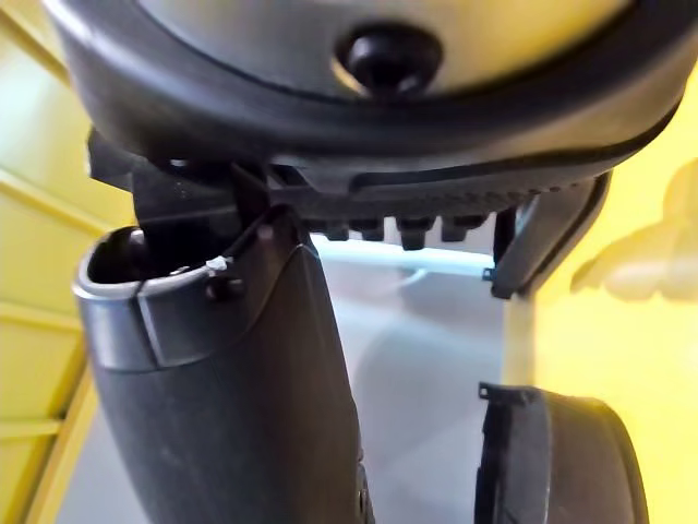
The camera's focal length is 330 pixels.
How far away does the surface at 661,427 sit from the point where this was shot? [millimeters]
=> 119 mm
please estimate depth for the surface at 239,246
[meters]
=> 0.059 m
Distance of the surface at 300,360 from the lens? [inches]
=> 2.6 in
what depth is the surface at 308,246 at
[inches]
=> 3.1 in
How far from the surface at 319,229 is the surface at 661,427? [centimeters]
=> 14.3 cm
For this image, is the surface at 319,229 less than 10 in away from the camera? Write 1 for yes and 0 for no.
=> 1
